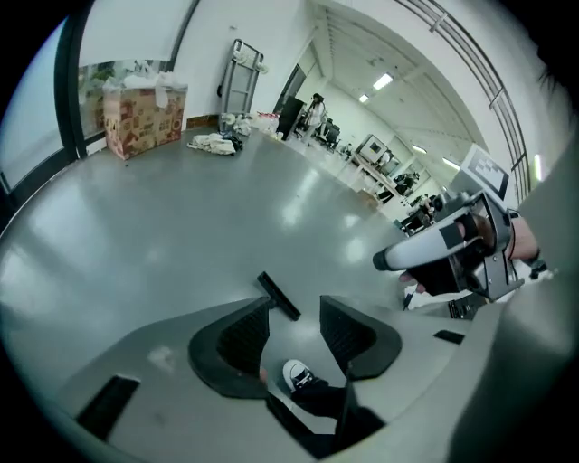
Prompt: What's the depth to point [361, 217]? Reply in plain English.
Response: The depth of point [361, 217] is 153.2 centimeters.

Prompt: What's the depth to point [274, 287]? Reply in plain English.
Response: The depth of point [274, 287] is 54.4 centimeters.

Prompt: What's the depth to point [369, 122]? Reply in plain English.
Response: The depth of point [369, 122] is 402.7 centimeters.

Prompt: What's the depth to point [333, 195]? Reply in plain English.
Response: The depth of point [333, 195] is 152.6 centimeters.

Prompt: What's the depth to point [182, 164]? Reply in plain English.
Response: The depth of point [182, 164] is 74.1 centimeters.

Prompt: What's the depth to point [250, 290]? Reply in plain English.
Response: The depth of point [250, 290] is 52.1 centimeters.

